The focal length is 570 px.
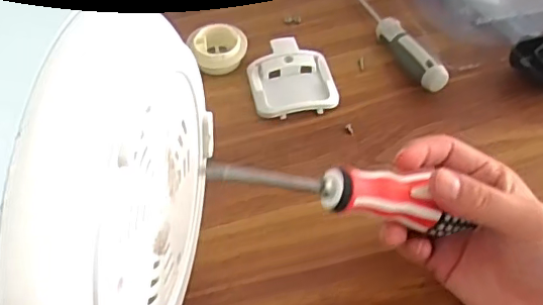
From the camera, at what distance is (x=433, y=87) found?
1.621ft

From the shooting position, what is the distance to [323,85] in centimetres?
49.9

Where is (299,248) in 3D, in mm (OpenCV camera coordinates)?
(19, 68, 402)

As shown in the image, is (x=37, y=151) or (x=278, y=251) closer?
(x=37, y=151)

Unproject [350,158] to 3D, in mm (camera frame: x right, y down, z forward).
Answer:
(64, 4, 461)

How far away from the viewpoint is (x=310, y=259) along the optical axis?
15.58 inches

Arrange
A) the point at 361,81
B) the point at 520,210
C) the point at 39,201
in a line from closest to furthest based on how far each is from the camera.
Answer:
the point at 39,201
the point at 520,210
the point at 361,81

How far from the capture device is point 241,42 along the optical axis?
516 mm

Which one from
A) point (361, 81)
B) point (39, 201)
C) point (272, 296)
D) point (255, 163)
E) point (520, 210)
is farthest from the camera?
point (361, 81)

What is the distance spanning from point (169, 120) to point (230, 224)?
0.150 metres

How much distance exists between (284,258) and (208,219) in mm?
63

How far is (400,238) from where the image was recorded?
1.081 ft

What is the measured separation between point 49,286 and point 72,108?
0.213 ft

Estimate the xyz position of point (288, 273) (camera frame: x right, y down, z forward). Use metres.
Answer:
(0.011, 0.082, 0.391)

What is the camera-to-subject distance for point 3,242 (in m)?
0.196

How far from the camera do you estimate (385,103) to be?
1.636 feet

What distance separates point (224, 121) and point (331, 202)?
0.664 ft

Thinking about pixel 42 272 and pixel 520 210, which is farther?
pixel 520 210

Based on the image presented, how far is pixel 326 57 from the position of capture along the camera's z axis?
53.0 cm

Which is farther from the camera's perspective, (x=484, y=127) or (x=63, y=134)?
(x=484, y=127)

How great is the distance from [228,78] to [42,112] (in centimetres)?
31.9

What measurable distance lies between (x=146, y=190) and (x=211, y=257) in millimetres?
144

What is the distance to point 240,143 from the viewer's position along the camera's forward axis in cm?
46.6
